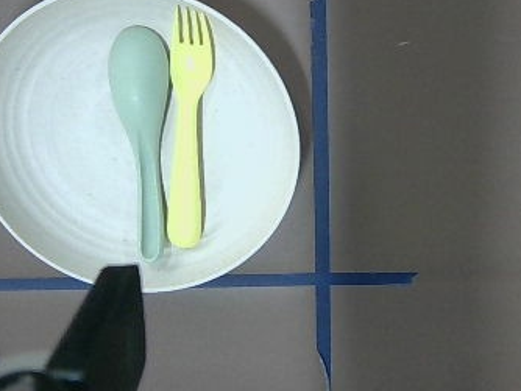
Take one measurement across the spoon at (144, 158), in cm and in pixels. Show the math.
Actual size ≈ 15.2 cm
Opposite edges: (135, 26), (151, 261)
Apparent size = √((151 - 135)² + (261 - 26)²) = 236 px
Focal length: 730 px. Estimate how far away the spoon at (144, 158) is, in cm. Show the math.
Depth = focal length × actual size / apparent size = 730 × 15.2 / 236 = 47.0 cm
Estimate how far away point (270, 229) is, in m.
0.454
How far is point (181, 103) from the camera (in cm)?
44.2
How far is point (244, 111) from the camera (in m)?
0.455
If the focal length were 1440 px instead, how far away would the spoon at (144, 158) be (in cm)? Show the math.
Depth = focal length × actual size / apparent size = 1440 × 15.2 / 236 = 92.7 cm
